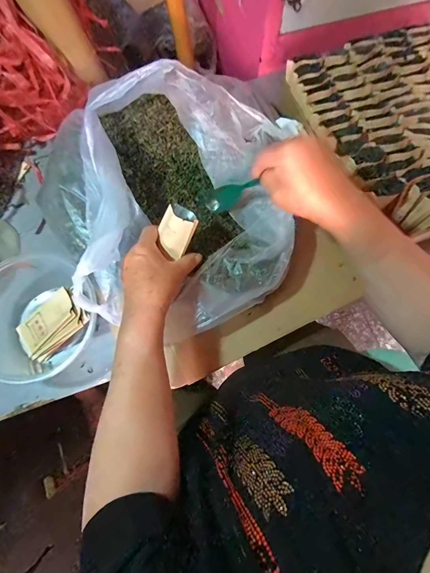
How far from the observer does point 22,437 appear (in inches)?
23.40

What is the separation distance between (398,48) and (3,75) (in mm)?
615

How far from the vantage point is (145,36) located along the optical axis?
30.51 inches

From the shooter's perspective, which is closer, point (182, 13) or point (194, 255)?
point (194, 255)

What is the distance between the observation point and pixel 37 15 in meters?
0.461

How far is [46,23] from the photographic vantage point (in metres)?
0.470

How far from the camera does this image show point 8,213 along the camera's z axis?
1.684ft

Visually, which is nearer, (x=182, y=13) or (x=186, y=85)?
(x=186, y=85)

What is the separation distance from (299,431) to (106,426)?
17.2cm

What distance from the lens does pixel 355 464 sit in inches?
8.19

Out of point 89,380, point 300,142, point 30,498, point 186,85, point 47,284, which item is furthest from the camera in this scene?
point 30,498

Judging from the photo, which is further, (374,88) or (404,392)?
(374,88)

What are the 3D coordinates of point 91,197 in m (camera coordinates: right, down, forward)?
(-0.164, -0.117, 0.405)

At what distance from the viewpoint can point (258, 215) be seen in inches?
17.61

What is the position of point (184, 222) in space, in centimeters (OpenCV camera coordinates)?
(-3.7, -7.8, 37.2)

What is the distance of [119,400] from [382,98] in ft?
1.801

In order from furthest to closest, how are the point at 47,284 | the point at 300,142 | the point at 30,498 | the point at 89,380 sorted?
the point at 30,498, the point at 47,284, the point at 89,380, the point at 300,142

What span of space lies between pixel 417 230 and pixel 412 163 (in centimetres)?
9.5

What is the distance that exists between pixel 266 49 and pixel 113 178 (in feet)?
1.401

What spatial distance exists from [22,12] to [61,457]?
2.647ft

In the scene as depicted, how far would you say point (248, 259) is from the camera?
429 mm

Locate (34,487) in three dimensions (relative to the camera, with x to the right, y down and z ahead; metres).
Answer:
(-0.344, 0.384, 0.585)

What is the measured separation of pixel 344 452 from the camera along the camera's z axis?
8.57 inches
